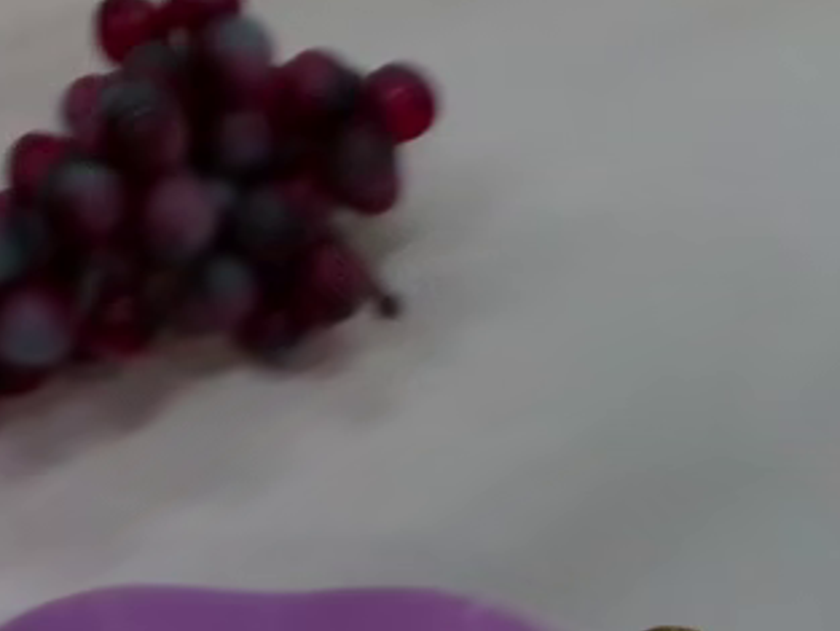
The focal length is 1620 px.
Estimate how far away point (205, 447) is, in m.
0.37
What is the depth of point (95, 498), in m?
0.36
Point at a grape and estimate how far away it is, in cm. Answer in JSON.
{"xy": [181, 216], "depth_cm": 34.2}
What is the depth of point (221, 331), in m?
0.37
